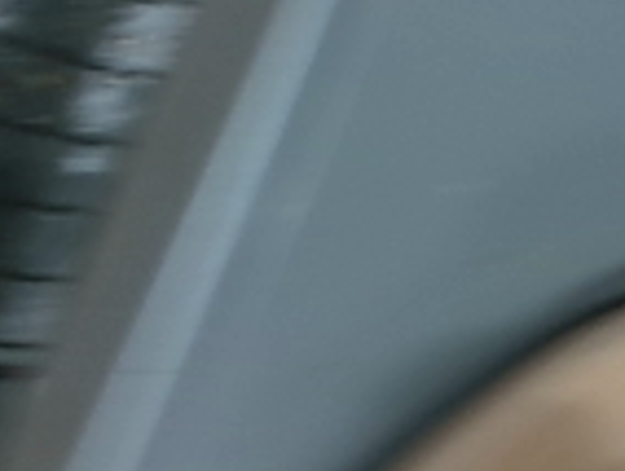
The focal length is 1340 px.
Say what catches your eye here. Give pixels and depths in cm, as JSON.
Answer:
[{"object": "rack", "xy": [28, 2], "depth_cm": 35.7}]

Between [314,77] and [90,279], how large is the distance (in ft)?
0.155

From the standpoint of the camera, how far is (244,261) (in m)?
0.213

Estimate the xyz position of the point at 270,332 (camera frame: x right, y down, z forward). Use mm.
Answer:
(-7, 16, 221)

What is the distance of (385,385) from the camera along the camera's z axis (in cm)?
23.9

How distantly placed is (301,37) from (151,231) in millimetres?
38

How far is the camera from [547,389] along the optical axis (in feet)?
0.779

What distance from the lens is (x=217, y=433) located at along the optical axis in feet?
0.737

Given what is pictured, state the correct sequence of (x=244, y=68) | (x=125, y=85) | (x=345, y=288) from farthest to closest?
(x=125, y=85) → (x=345, y=288) → (x=244, y=68)

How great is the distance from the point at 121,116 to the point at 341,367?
175 mm

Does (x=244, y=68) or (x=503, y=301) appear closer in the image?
(x=244, y=68)

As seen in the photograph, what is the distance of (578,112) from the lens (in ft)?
0.774

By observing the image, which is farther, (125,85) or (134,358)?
(125,85)

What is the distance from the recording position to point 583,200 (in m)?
0.246

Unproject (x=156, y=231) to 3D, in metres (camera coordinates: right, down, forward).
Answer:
(-0.024, -0.001, 0.207)

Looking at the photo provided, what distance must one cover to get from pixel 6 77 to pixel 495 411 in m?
0.186

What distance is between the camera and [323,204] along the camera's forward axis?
216 millimetres

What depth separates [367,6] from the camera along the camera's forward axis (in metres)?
0.204
